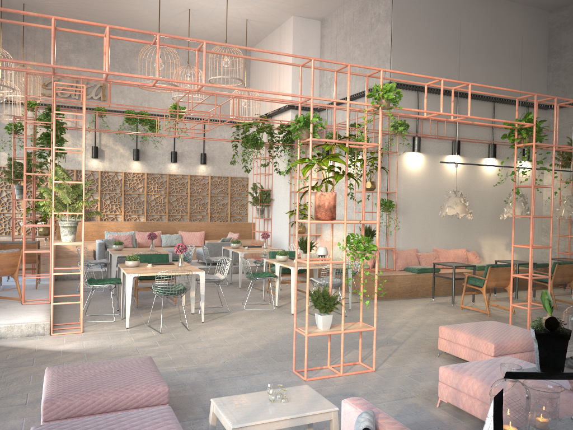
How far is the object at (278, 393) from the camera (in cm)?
380.1
